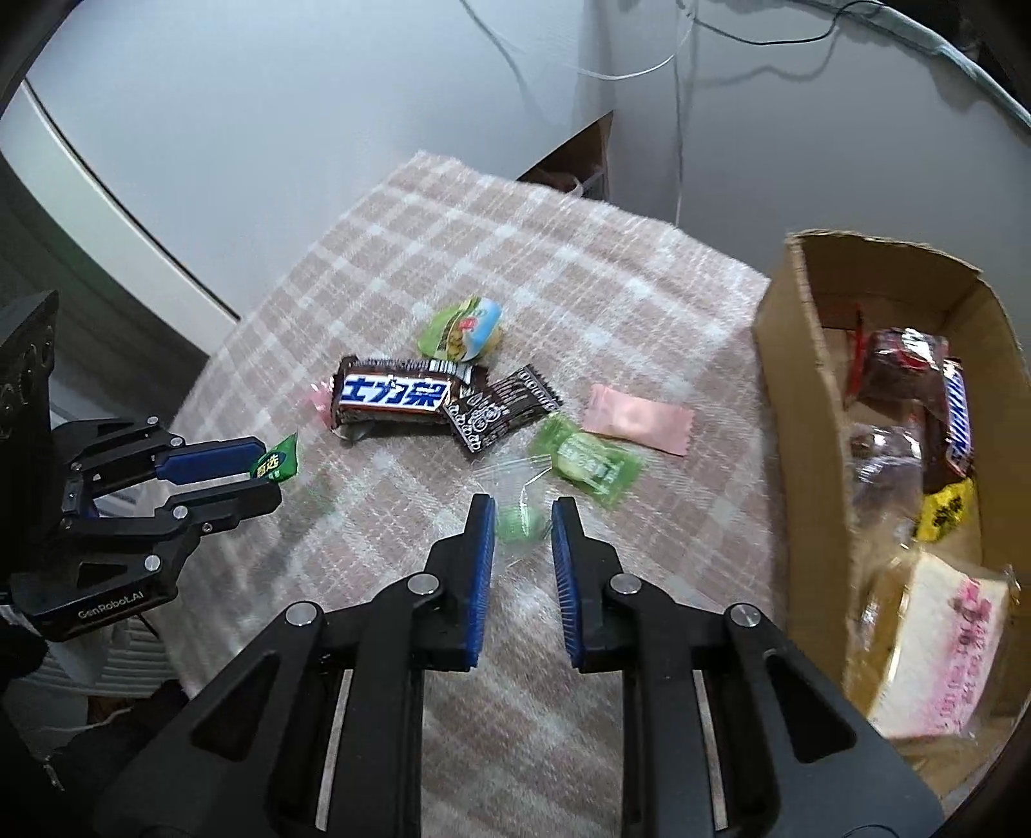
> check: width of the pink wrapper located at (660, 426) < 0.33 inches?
No
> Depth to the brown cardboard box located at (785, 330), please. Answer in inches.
5.2
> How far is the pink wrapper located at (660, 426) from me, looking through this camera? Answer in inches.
6.5
